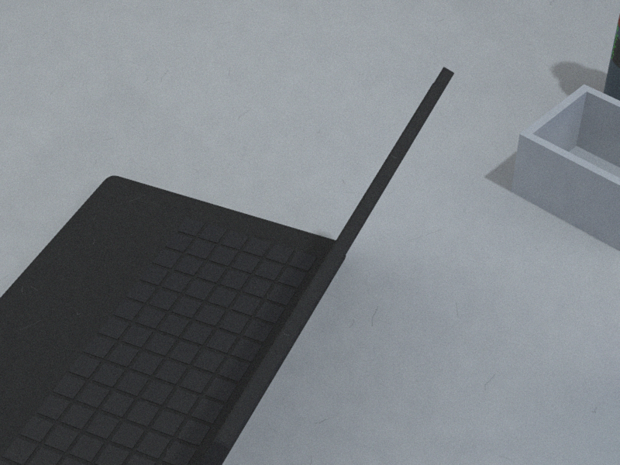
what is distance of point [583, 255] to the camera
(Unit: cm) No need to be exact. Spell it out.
Eighty-four centimetres

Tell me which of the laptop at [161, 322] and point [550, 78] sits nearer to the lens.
The laptop at [161, 322]

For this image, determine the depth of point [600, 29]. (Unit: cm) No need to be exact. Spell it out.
One hundred seven centimetres

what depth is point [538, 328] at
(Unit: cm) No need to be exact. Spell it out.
Seventy-nine centimetres

